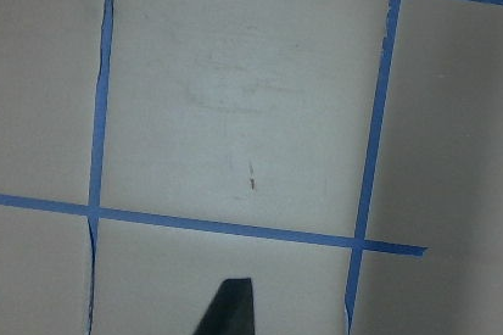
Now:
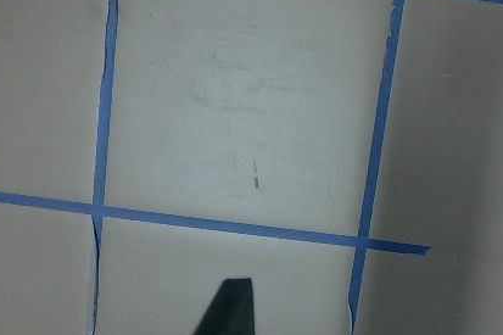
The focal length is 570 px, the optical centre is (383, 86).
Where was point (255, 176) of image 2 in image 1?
[251, 177]
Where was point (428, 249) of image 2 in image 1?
[424, 250]
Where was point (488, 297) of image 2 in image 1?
[485, 298]
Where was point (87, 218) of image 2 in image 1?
[82, 220]
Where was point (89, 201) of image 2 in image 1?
[84, 202]
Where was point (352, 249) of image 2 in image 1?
[349, 250]
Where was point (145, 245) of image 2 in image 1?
[141, 246]
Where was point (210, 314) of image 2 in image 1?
on the gripper
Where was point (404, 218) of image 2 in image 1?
[401, 219]
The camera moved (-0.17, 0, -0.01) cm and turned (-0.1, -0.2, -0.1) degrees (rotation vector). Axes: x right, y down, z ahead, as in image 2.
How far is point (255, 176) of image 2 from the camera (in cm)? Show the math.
In image 1: (251, 177)
Lens distortion: small
With the camera's turn undone = (251, 177) rotated by (0.1, 0.2, 0.1) degrees = (253, 176)
Disparity in x = 253 - 255 = -2 px, too small to triangulate
Depth ≈ 50.6 cm
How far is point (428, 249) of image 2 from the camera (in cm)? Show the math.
In image 1: (424, 250)
Lens distortion: small
With the camera's turn undone = (424, 250) rotated by (0.1, 0.2, 0.1) degrees = (426, 249)
Disparity in x = 426 - 428 = -2 px, too small to triangulate
Depth ≈ 52.5 cm
